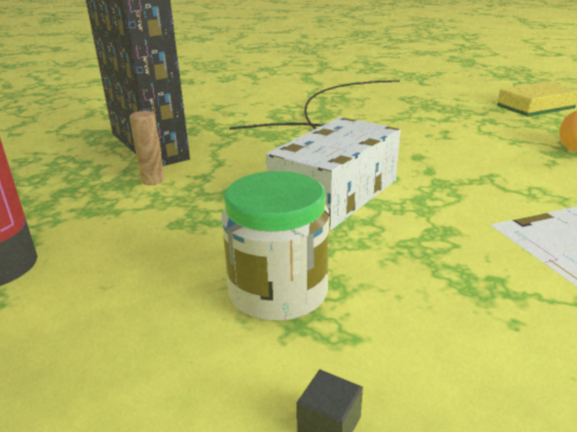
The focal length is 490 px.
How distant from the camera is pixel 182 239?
19.54 inches

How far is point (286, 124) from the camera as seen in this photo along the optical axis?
798mm

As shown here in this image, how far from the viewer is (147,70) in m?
0.60

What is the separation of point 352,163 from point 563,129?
0.35m

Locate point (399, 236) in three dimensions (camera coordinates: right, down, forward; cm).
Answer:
(11.1, 2.1, 49.1)

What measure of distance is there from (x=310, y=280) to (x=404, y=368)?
0.09 meters

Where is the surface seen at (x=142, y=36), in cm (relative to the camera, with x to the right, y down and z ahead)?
(-17.1, -21.1, 58.0)

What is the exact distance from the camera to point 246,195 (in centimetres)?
36.3

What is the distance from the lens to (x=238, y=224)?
0.35 metres

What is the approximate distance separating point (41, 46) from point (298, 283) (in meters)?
1.47

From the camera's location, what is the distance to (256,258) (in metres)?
0.35

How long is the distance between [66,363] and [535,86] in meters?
0.86

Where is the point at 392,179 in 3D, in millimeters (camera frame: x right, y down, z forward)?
(126, -44, 597)

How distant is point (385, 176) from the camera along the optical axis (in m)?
0.58

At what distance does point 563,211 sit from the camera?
52.9cm

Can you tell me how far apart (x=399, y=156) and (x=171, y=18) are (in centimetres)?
34.2

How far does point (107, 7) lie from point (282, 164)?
0.32m

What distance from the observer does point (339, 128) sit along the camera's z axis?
58.0cm
